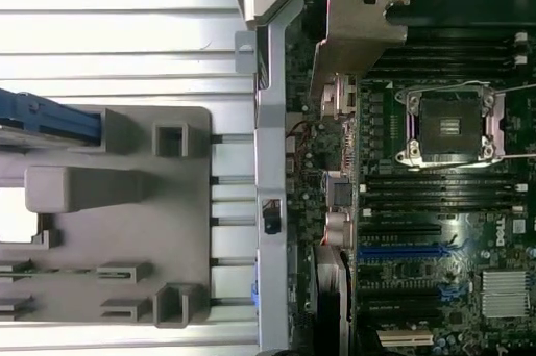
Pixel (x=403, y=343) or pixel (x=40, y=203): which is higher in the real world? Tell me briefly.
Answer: It's pixel (x=40, y=203).
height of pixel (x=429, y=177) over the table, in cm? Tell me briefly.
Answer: It's 1.6 centimetres up.
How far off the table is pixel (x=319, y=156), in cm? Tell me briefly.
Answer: It's 1.8 centimetres up.
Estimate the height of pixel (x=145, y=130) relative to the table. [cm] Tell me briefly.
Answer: It's 0.0 centimetres up.
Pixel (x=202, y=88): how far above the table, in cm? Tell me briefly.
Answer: Its height is 0.0 centimetres.
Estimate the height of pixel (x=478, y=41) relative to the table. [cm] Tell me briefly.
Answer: It's 1.8 centimetres up.
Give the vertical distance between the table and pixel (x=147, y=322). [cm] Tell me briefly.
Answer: Its height is 1.8 centimetres.
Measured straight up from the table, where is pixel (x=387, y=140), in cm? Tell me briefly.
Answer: Its height is 1.6 centimetres.
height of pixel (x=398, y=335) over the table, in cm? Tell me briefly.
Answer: It's 2.7 centimetres up.
